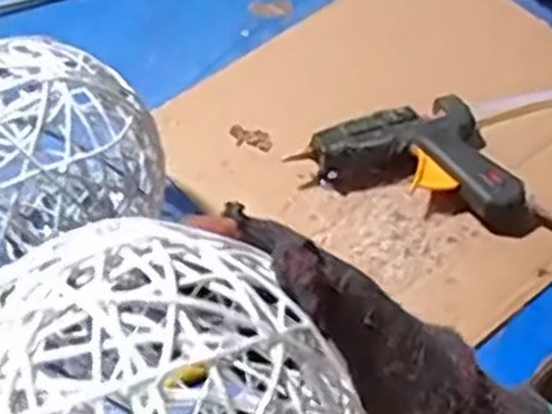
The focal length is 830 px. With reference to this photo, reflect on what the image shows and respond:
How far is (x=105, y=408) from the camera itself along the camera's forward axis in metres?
0.234

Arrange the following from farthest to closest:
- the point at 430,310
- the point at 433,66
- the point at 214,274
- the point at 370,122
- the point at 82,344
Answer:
1. the point at 433,66
2. the point at 370,122
3. the point at 430,310
4. the point at 214,274
5. the point at 82,344

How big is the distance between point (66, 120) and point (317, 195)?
19.3 centimetres

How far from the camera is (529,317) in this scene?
0.512 meters

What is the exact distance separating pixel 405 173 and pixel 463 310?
0.364ft

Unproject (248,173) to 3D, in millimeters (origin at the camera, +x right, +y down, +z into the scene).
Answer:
(-19, -24, 587)

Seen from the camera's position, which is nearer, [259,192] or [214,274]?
[214,274]

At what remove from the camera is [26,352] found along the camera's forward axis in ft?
0.803

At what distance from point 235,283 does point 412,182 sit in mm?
312

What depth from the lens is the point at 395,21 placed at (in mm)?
658

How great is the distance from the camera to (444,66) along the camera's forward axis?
65.6 centimetres

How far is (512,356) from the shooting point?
498mm

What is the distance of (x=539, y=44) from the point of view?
651 millimetres

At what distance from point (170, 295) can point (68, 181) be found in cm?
20.9

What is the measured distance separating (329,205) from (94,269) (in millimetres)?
318

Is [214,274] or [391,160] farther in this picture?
[391,160]

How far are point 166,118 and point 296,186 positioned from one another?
0.391 feet

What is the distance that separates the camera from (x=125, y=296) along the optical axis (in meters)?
0.252

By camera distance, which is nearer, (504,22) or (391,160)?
(391,160)

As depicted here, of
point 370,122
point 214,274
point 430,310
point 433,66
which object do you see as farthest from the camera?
point 433,66

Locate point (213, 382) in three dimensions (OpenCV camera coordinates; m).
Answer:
(-0.018, 0.052, 0.243)

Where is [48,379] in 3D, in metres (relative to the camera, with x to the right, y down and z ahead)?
(-0.065, 0.050, 0.239)

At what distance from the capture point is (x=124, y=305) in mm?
251
